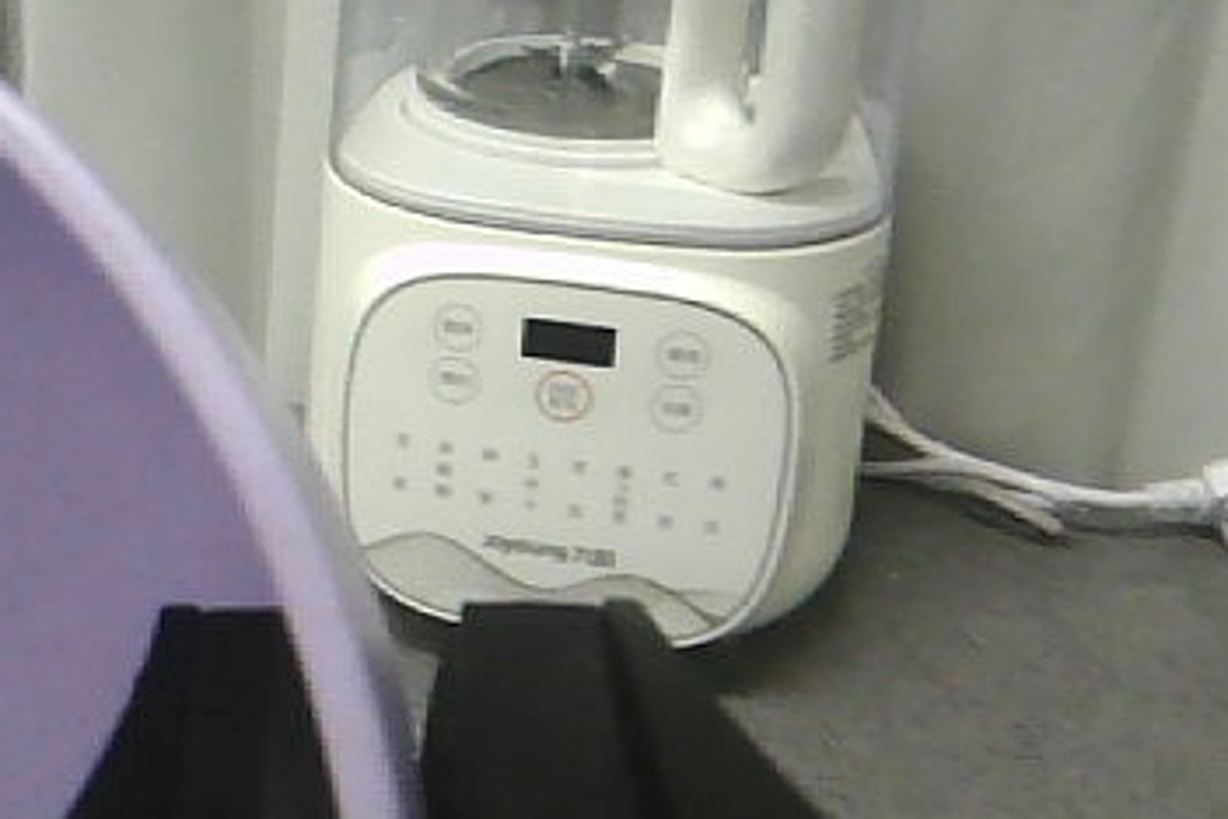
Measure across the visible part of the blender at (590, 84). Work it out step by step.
Physical span ≈ 19.3 cm
Opposite edges: (336, 59), (889, 114)
Span in pixels = sqrt((889 - 336)^2 + (114 - 59)^2) = 556 px
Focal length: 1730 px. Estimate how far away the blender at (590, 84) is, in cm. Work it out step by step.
Depth = focal length * physical span / span in pixels = 1730 * 19.3 / 556 = 60.1 cm
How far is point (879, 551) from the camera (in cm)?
69.6
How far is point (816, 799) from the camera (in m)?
0.552
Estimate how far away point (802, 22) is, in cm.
53.7
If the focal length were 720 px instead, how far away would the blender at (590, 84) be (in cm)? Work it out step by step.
Depth = focal length * physical span / span in pixels = 720 * 19.3 / 556 = 25.0 cm
